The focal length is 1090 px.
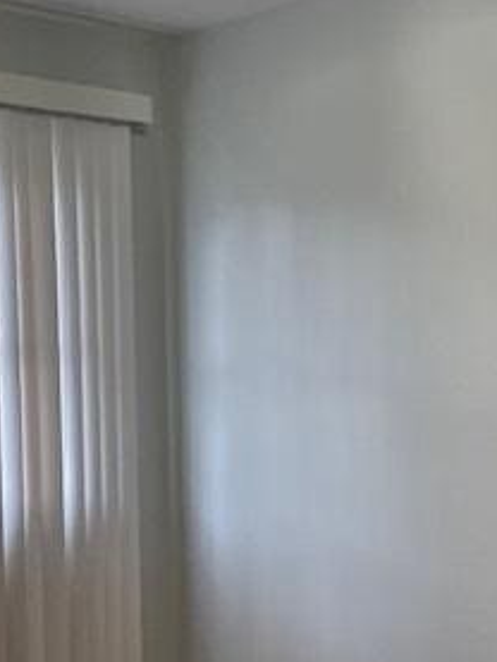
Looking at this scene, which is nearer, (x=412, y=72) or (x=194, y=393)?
(x=412, y=72)

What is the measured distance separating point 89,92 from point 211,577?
168 centimetres

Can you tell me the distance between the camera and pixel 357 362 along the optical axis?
10.9ft

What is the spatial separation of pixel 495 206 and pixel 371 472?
85cm

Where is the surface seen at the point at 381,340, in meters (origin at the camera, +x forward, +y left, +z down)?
(3.27, -0.39, 0.03)

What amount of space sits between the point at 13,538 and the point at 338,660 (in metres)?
1.08

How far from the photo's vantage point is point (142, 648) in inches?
148

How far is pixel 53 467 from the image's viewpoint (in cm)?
343

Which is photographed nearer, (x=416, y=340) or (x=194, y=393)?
(x=416, y=340)

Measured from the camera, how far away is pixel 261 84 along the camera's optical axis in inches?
140

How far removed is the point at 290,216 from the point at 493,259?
73 centimetres

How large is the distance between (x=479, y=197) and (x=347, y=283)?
1.62ft

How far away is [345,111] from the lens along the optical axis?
11.0 ft

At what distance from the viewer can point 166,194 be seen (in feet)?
12.6

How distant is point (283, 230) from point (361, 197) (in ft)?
1.04

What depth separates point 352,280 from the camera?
334 cm

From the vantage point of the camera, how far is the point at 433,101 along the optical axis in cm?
314

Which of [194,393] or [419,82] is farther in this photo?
[194,393]

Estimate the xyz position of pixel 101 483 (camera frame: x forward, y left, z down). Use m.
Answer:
(3.58, 0.49, 0.51)

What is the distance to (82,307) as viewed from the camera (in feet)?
11.6

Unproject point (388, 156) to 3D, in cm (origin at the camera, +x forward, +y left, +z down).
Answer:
(324, -40, -50)
